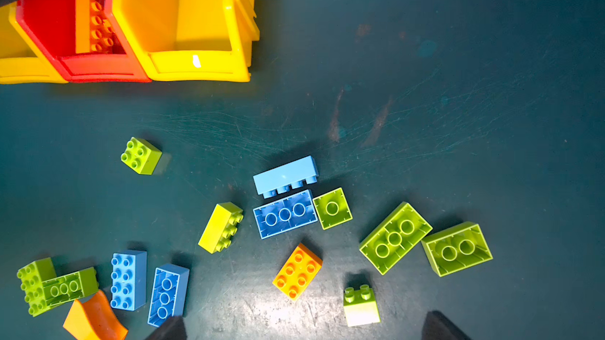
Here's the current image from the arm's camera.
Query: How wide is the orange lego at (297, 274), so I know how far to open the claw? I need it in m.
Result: About 0.031 m.
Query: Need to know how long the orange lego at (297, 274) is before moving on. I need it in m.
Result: 0.051 m.
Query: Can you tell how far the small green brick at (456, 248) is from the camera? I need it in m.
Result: 0.229 m or so.
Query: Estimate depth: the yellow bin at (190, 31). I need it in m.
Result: Estimated at 0.298 m.
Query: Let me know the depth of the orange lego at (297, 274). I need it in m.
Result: About 0.259 m from the camera.
